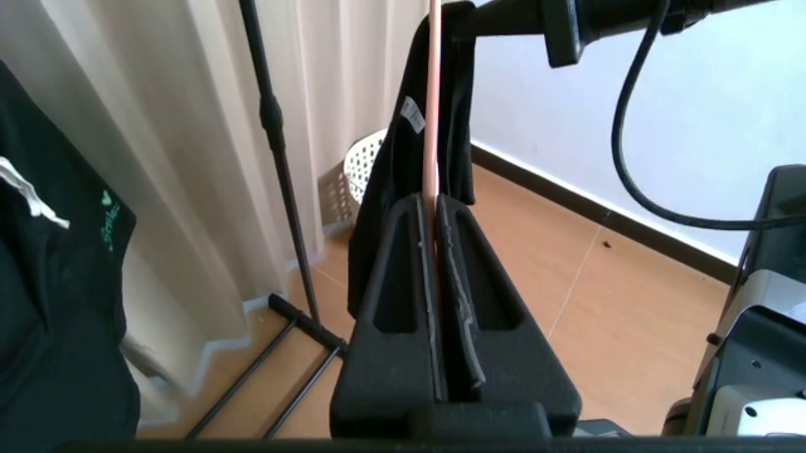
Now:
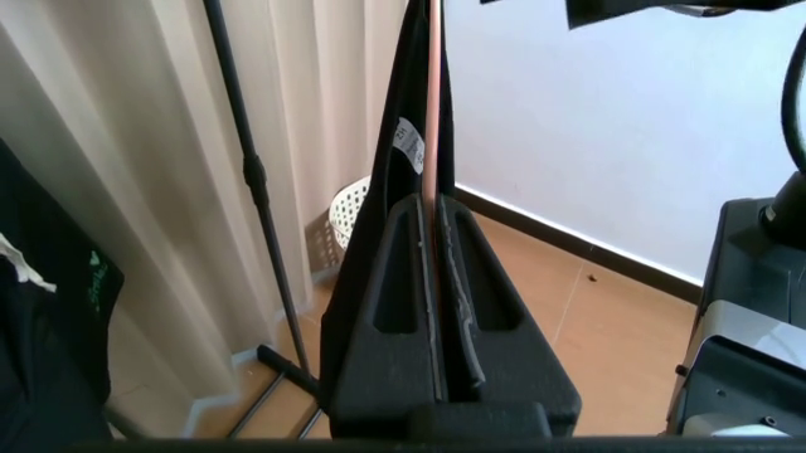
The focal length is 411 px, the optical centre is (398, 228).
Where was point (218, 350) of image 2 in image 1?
[229, 296]
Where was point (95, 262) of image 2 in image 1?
[107, 202]
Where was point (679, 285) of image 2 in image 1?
[694, 254]
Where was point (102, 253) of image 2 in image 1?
[114, 194]
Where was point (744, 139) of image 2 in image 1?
[789, 103]
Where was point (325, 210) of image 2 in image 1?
[339, 162]
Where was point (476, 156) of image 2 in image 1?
[497, 112]
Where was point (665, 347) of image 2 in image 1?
[678, 317]
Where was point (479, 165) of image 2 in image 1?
[497, 123]
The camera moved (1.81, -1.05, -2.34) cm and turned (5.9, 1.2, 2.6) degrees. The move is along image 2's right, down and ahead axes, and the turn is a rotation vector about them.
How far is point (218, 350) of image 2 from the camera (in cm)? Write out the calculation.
Same point in image 1: (229, 296)
Lens distortion: small
Without the rotation = (229, 296) rotated by (-5.9, -1.2, -2.6) degrees = (219, 349)
Parallax in x = 219 - 218 = 1 px, too small to triangulate
Depth by eye: about 114.1 cm
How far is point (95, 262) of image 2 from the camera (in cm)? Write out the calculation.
Same point in image 1: (107, 202)
Lens distortion: small
Without the rotation = (107, 202) rotated by (-5.9, -1.2, -2.6) degrees = (94, 258)
Parallax in y = 258 - 262 = -4 px, too small to triangulate
Depth by eye: about 66.4 cm
